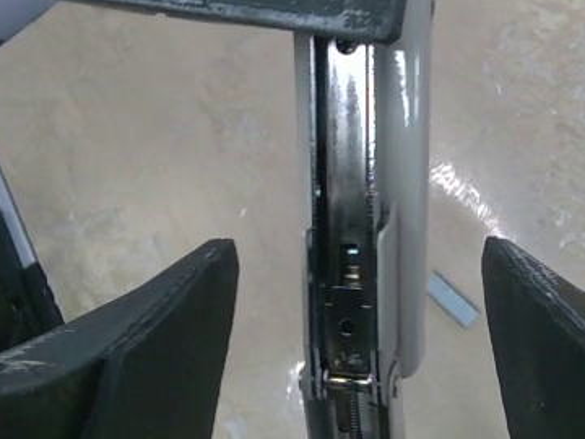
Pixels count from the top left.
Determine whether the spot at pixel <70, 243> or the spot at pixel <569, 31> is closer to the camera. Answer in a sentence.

The nearer one is the spot at pixel <569, 31>.

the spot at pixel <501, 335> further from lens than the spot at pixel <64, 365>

Yes

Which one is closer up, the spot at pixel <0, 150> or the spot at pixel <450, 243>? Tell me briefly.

Should be the spot at pixel <450, 243>.

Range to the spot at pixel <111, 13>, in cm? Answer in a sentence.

I'd estimate 54.0 centimeters.

